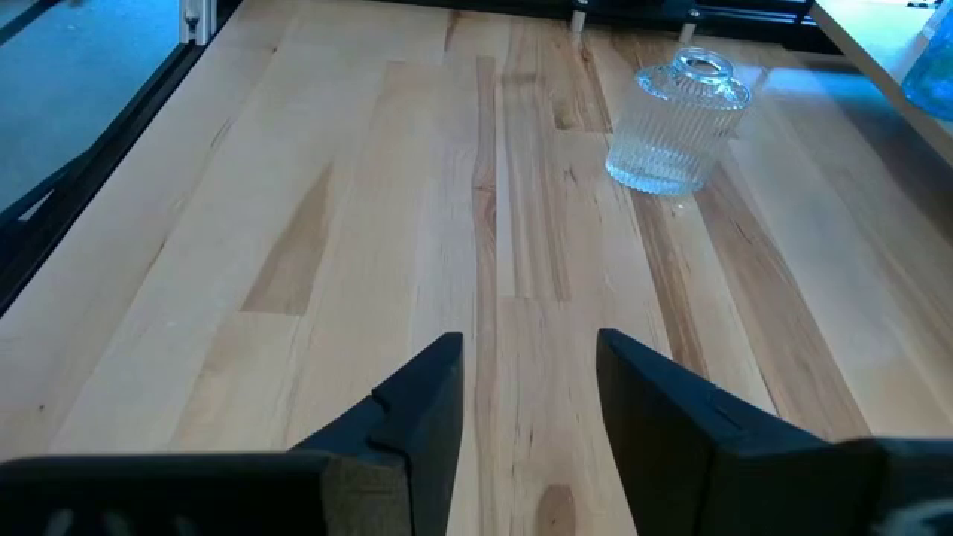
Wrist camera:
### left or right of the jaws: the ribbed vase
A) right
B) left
A

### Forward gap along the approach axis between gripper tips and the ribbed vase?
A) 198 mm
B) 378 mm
A

